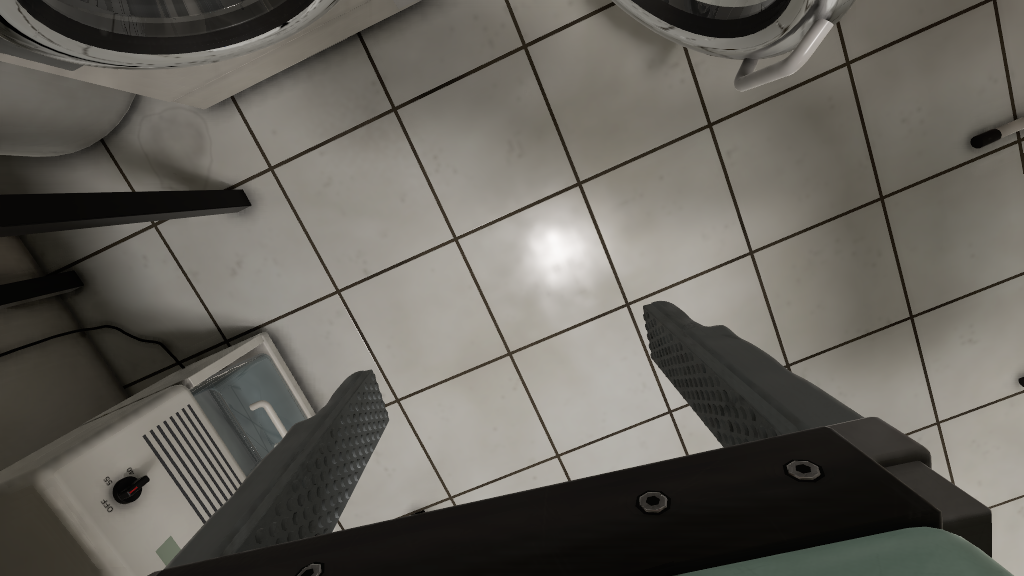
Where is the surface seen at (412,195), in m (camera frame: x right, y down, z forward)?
(-0.226, -0.210, 1.022)

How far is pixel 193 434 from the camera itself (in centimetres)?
77.3

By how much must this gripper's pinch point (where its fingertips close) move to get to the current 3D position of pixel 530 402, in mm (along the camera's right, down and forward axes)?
(47, 259, 956)

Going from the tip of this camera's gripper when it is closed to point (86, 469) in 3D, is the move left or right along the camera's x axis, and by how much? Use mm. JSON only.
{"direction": "left", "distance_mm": 568}

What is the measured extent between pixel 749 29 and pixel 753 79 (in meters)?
0.071

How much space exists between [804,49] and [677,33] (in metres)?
0.243

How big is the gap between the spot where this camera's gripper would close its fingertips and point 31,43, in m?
0.696

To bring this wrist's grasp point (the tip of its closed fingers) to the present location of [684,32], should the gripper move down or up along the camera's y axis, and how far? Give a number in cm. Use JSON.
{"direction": "up", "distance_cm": 41.2}

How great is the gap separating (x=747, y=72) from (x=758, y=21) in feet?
0.213

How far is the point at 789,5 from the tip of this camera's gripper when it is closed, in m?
0.547

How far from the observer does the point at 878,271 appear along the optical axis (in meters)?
1.066

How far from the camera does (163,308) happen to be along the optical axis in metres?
1.080

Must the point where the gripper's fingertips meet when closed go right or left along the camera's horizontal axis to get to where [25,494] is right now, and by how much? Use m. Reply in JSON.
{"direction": "left", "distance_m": 0.599}

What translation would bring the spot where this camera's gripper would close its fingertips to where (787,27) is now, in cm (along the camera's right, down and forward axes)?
(31.3, -32.7, 32.8)

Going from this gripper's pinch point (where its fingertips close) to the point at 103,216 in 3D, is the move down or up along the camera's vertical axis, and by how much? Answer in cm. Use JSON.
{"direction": "up", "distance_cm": 13.5}

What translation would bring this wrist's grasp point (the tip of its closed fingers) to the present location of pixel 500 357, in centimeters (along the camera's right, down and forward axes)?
(-2.9, 14.1, 92.9)

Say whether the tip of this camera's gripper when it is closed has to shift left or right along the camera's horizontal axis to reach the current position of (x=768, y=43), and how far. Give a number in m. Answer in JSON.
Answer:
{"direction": "right", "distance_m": 0.317}

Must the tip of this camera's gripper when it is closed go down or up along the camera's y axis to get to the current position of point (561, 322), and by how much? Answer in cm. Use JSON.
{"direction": "down", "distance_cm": 5.3}

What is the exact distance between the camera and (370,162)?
3.299ft

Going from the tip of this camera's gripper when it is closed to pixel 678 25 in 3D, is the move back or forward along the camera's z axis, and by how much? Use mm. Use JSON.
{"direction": "forward", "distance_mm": 488}
